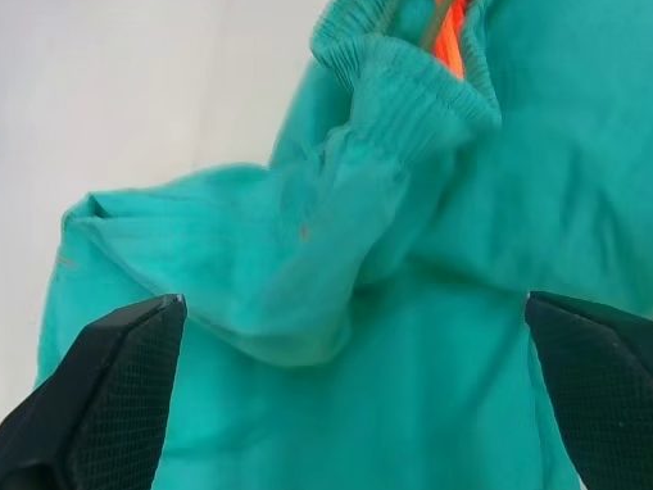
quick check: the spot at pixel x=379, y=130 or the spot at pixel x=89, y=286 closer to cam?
spot at pixel x=379, y=130
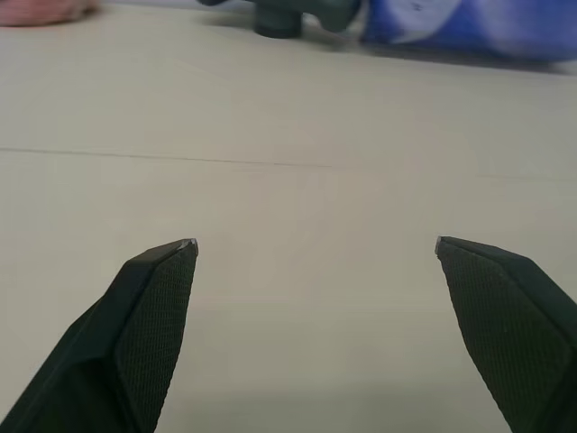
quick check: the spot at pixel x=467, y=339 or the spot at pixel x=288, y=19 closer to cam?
spot at pixel x=467, y=339
